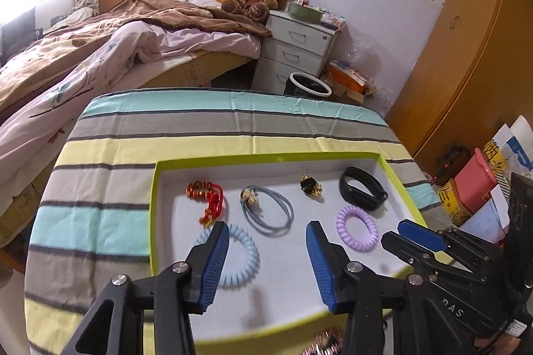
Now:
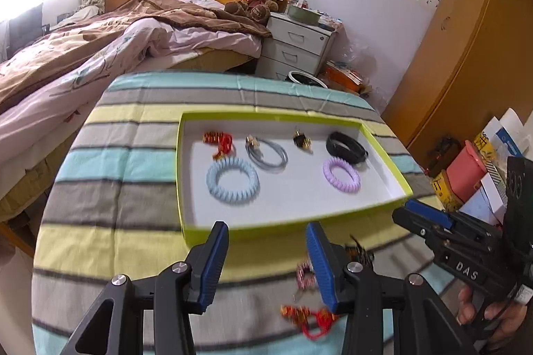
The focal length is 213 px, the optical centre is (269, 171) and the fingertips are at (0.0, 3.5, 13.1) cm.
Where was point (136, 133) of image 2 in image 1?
[107, 184]
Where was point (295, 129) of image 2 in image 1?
[302, 169]
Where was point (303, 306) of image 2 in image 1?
out of view
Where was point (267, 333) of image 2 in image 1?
out of view
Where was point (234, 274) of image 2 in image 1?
out of view
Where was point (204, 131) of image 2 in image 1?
[188, 181]
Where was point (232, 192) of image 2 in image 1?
[225, 276]
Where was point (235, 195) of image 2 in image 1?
[229, 280]
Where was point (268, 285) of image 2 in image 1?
out of view
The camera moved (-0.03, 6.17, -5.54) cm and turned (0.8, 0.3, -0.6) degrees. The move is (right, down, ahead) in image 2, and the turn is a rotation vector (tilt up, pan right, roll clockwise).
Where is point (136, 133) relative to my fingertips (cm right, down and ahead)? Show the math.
Match in image 1: (107, 184)
Lens distortion: too large to triangulate
Estimated depth ≈ 22.8 cm
Right of the camera ≈ -16.8 cm
Down from the camera ≈ -4.8 cm
From the fingertips = (right, down, depth) - fingertips = (-16.8, -4.8, 22.8) - (0.0, 3.5, 13.1) = (-16.8, -8.3, 9.7) cm
Between the fingers? no
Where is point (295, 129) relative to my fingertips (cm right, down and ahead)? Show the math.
Match in image 1: (302, 169)
Lens distortion: small
Without the rotation = (302, 169) rotated by (-0.8, -0.3, 0.6) degrees = (301, 172)
Shift in y = 172 - 129 = 43 px
Pixels from centre = 172 - 171 = 1 px
Depth = (focal length · move down - pixels from centre · move ahead) / shift = (213 · 6.17 - 1 · (-5.54)) / 43 = (1314.21 - (-5.54)) / 43 = 1319.75 / 43 = 30.7 cm
Right of the camera ≈ 3.8 cm
Down from the camera ≈ -6.2 cm
From the fingertips = (right, down, depth) - fingertips = (3.8, -6.2, 30.7) - (0.0, 3.5, 13.1) = (3.8, -9.7, 17.6) cm
Between the fingers? no
